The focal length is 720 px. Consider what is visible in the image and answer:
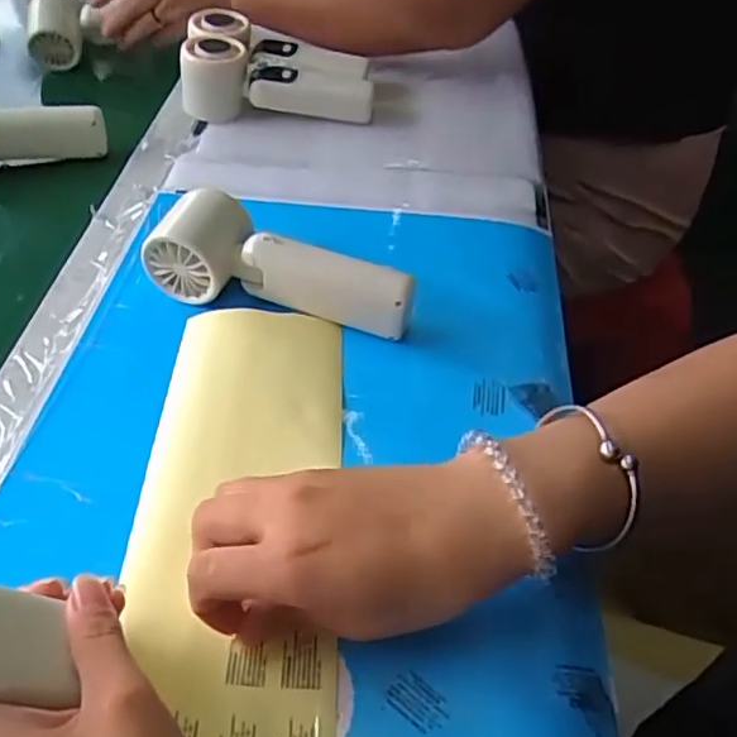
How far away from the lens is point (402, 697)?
298mm

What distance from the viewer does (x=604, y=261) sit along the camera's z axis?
2.791ft

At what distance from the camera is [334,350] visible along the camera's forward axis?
1.421ft

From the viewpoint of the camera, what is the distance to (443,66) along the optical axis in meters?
0.698

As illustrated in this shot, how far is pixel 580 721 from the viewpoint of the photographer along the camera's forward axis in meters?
0.304

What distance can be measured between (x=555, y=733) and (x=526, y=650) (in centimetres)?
3.2

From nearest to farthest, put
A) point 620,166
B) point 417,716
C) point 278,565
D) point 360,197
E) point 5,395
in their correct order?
point 278,565 < point 417,716 < point 5,395 < point 360,197 < point 620,166

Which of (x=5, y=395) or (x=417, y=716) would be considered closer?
(x=417, y=716)

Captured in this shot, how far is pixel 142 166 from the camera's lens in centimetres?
57.6

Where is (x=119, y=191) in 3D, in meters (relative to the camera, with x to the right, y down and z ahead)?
(-0.197, -0.140, 0.546)

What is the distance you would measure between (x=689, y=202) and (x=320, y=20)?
471 mm

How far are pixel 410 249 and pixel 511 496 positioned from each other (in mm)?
267

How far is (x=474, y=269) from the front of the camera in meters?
0.497

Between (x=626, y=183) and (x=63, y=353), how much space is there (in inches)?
24.84

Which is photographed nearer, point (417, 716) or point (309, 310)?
point (417, 716)

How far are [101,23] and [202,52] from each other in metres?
0.173

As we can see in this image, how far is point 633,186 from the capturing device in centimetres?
81.3

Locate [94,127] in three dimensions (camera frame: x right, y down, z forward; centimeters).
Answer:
(-22.8, -20.1, 57.2)

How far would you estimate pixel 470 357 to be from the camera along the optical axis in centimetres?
43.4

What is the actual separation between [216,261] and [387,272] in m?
0.105

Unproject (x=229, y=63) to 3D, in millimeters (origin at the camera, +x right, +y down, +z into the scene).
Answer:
(-116, -254, 584)

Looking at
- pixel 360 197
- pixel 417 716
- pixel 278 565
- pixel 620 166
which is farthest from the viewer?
pixel 620 166
